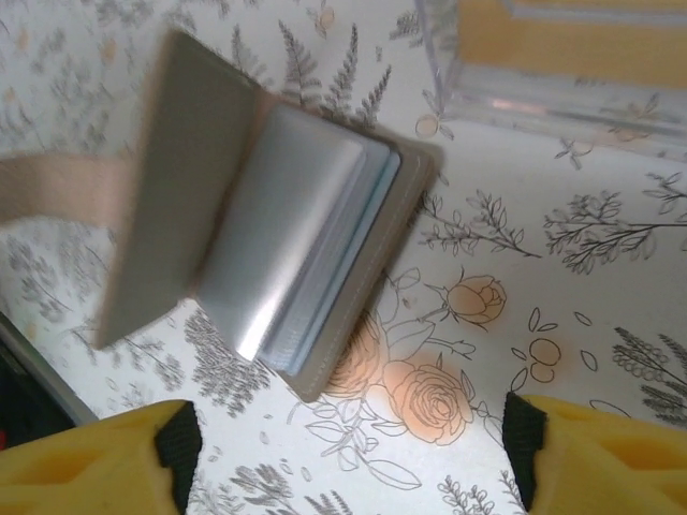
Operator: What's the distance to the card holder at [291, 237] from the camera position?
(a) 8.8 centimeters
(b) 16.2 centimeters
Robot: (b)
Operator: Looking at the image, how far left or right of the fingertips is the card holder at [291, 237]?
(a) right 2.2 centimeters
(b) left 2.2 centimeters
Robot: (b)
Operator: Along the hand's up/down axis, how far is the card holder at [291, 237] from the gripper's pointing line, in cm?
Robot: up 1.0 centimeters
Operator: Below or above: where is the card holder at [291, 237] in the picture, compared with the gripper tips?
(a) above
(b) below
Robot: (a)
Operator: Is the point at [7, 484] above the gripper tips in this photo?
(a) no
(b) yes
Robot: (a)
